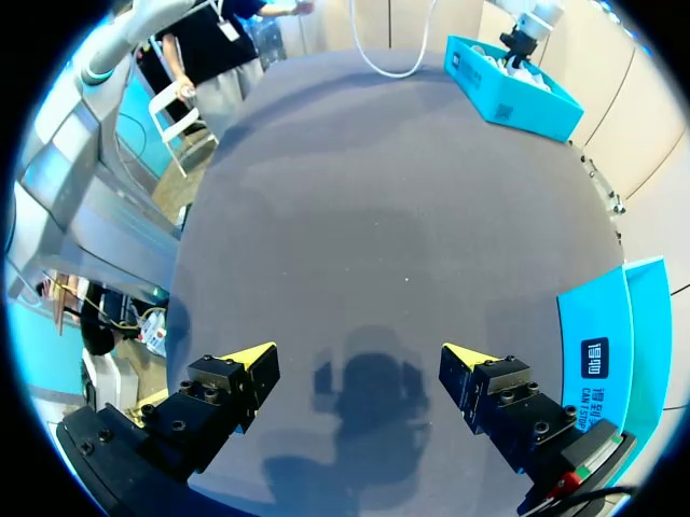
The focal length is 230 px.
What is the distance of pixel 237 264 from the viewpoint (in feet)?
1.005

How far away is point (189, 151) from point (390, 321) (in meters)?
2.534

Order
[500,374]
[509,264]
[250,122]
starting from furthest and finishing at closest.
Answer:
1. [250,122]
2. [509,264]
3. [500,374]

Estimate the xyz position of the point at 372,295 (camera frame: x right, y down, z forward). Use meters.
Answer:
(0.015, 0.038, 0.279)

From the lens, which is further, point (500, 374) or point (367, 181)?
point (367, 181)

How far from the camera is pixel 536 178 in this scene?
0.332m

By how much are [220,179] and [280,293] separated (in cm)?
29.0

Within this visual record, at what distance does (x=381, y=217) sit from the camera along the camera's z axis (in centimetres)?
31.6

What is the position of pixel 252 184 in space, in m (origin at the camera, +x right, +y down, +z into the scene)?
(-0.193, -0.145, 0.358)

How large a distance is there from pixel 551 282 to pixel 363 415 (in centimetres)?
33.6

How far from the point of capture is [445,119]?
394 mm

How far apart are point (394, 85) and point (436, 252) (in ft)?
1.590

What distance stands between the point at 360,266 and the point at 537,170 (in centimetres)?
42.7

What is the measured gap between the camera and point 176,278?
0.306 metres

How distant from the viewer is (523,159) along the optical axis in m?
0.349

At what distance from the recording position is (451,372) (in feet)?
0.310

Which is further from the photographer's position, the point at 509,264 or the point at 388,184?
the point at 388,184

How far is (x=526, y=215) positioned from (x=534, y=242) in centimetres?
5.1

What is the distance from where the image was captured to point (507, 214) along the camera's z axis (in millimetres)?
306

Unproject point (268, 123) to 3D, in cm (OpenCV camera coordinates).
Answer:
(-21.4, -33.3, 42.6)

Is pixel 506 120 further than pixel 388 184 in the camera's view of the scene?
Yes

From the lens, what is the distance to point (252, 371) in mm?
82

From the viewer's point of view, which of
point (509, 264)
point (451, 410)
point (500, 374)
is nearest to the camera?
point (500, 374)
